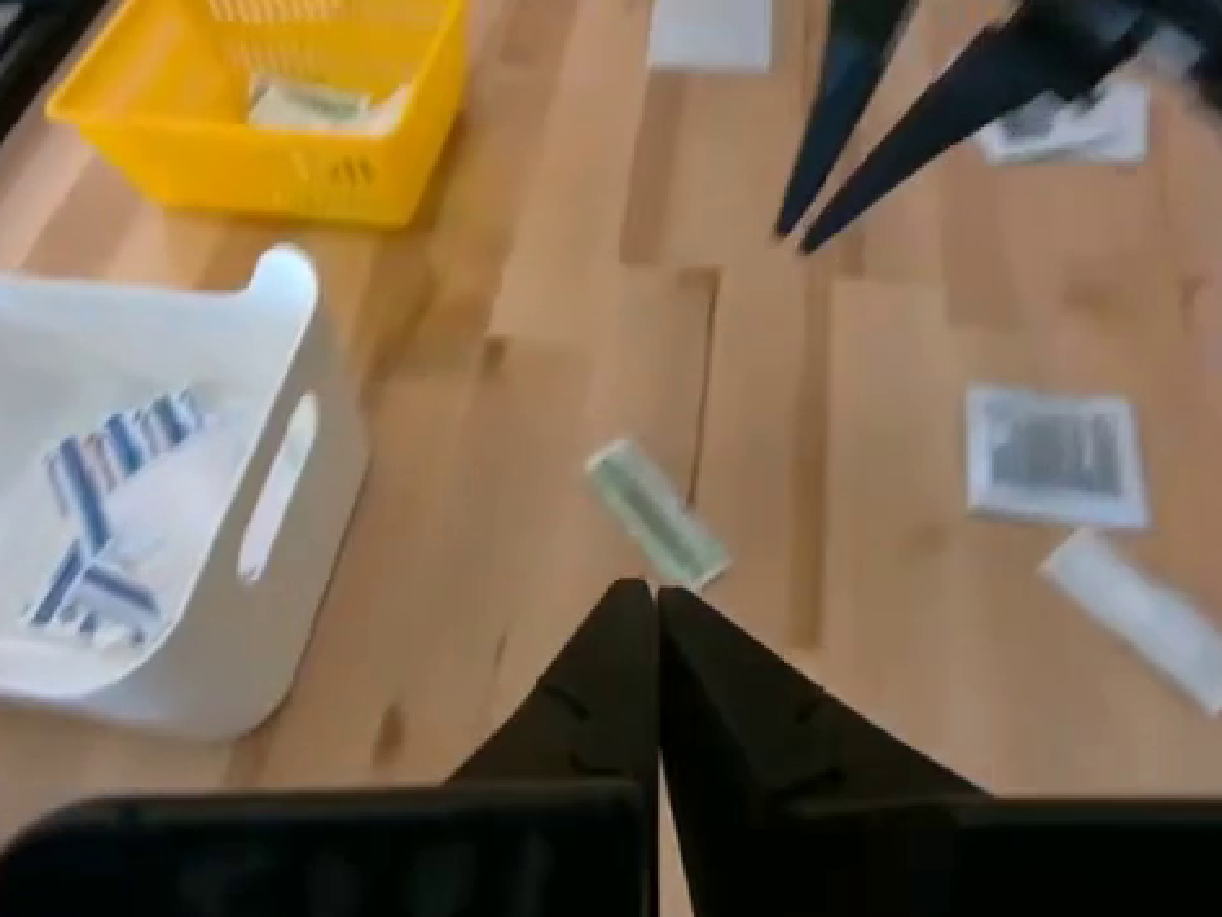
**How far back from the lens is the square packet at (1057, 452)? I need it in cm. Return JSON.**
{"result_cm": 28.6}

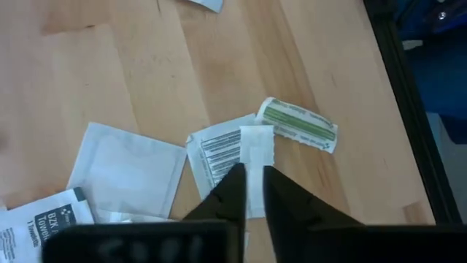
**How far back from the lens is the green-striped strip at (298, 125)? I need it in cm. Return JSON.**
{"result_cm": 16.6}

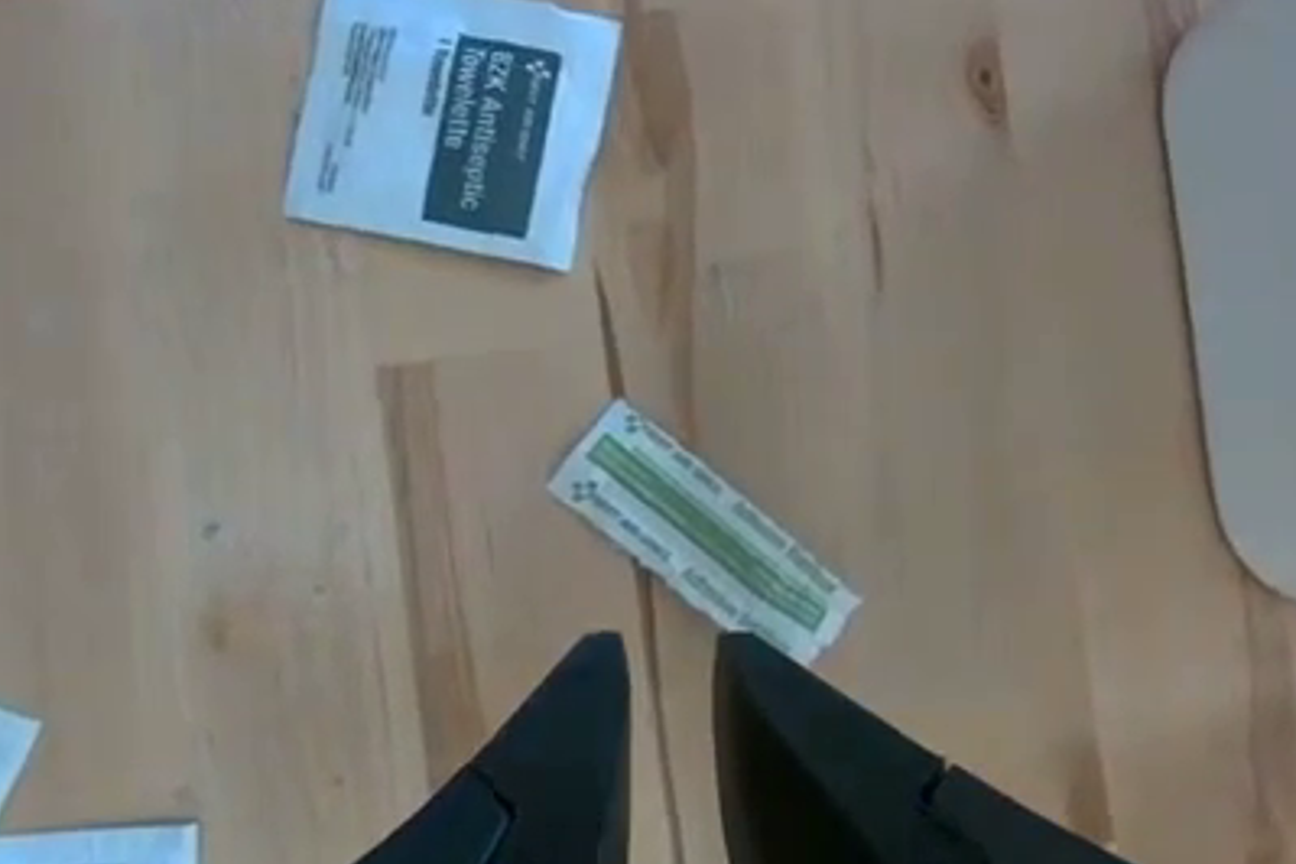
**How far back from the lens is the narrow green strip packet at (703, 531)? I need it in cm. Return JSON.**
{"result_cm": 20.2}

